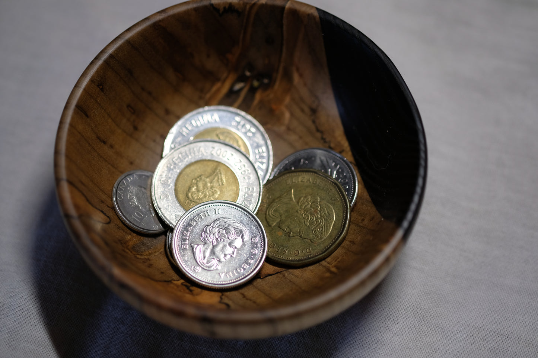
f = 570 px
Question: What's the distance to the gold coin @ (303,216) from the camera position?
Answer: 15.4cm

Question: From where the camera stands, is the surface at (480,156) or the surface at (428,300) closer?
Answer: the surface at (428,300)

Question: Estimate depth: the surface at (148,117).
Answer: 16.6cm

